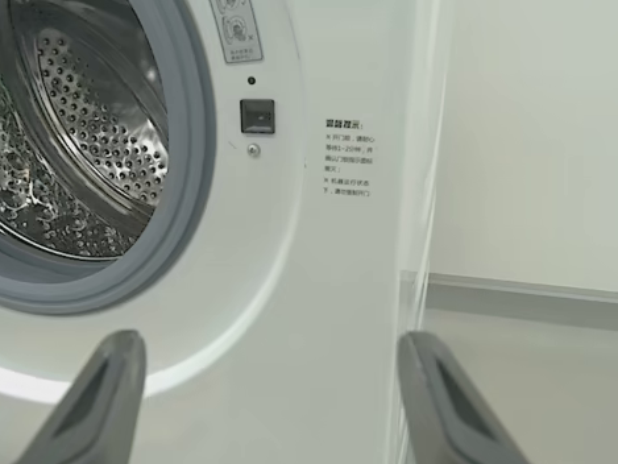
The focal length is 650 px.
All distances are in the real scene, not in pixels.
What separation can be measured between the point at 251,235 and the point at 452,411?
1.165 feet

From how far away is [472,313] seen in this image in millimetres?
1164

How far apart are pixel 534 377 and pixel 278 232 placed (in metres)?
0.68

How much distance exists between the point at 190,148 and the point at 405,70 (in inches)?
5.66

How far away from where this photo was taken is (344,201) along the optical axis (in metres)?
0.41

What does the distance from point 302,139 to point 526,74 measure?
651mm

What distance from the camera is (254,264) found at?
452mm

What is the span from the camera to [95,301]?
488mm

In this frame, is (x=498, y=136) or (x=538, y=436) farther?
(x=498, y=136)

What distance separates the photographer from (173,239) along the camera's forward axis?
0.46 meters

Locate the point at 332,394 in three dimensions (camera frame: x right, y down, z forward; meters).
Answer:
(0.016, 0.116, 0.456)

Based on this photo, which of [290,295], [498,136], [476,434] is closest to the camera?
[476,434]

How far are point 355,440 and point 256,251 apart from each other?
15.9cm

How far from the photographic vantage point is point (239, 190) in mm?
437

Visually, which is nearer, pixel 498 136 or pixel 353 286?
pixel 353 286

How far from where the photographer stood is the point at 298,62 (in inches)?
15.55

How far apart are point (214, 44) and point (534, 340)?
33.10 inches

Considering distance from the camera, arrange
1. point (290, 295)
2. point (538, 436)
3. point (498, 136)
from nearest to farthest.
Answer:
point (290, 295) < point (538, 436) < point (498, 136)

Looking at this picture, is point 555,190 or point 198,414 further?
point 555,190

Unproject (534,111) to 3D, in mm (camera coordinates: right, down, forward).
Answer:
(309, -164, 977)

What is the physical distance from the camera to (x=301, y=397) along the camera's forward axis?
46.3 centimetres

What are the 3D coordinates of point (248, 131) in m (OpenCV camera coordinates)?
(-0.040, -0.063, 0.423)

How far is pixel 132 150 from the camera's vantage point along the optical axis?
796 millimetres
